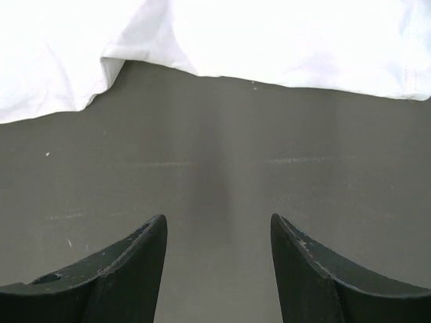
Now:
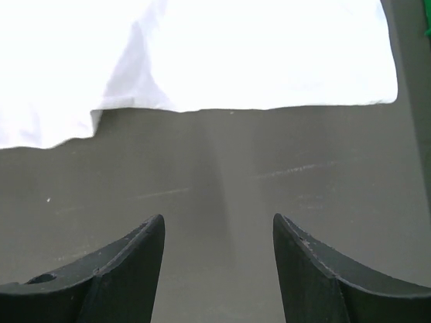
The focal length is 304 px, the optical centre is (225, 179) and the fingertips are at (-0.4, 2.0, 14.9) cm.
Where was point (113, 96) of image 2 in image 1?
[127, 45]
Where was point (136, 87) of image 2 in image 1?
[153, 40]
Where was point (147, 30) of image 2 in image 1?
out of view
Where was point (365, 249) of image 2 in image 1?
[373, 251]
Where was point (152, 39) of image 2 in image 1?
out of view
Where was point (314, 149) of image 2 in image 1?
[335, 139]
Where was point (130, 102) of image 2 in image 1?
[144, 55]
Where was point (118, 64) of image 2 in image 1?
[137, 13]
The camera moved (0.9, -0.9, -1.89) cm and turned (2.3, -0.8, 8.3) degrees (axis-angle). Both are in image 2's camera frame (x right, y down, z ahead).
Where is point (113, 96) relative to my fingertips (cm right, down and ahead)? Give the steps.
Same point in image 1: (127, 45)
Lens distortion: small
Without the rotation = (127, 45) rotated by (-2.3, 0.8, -8.3) degrees = (116, 75)
Shift in y = 75 − 96 = -21 px
Pixels from centre = 75 − 179 = -104 px
Depth = (focal length × move down − pixels from centre × move ahead) ÷ shift = (304 × (-0.9) − (-104) × (-1.89)) ÷ (-21) = (-273.6 − 196.56) ÷ (-21) = -470.16 ÷ (-21) = 22.4 cm
Right of the camera = (x − centre x) × depth ÷ focal length = (113 − 225) × 22.4 ÷ 304 = -8.3 cm
Down from the camera = (y − centre y) × depth ÷ focal length = (96 − 179) × 22.4 ÷ 304 = -6.1 cm
From the fingertips = (right, down, depth) − fingertips = (-8.3, -6.1, 22.4) − (-0.4, 2.0, 14.9) = (-7.9, -8.1, 7.5) cm
Would closing now pinch that exact spot? no
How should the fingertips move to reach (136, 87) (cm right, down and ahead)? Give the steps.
Same point in image 1: (153, 40)
Lens distortion: small
Without the rotation = (153, 40) rotated by (-2.3, 0.8, -8.3) degrees = (141, 66)
Shift in y = 66 − 87 = -21 px
Pixels from centre = 66 − 179 = -113 px
Depth = (focal length × move down − pixels from centre × move ahead) ÷ shift = (304 × (-0.9) − (-113) × (-1.89)) ÷ (-21) = (-273.6 − 213.57) ÷ (-21) = -487.17 ÷ (-21) = 23.2 cm
Right of the camera = (x − centre x) × depth ÷ focal length = (136 − 225) × 23.2 ÷ 304 = -6.8 cm
Down from the camera = (y − centre y) × depth ÷ focal length = (87 − 179) × 23.2 ÷ 304 = -7.0 cm
From the fingertips = (right, down, depth) − fingertips = (-6.8, -7.0, 23.2) − (-0.4, 2.0, 14.9) = (-6.4, -9.0, 8.3) cm
Would closing now pinch that exact spot? no
